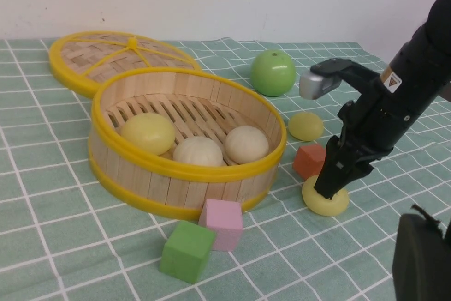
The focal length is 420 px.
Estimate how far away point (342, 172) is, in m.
0.436
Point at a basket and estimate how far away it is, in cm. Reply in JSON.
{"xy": [208, 105], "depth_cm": 57.2}
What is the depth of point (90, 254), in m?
0.355
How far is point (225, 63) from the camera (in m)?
0.772
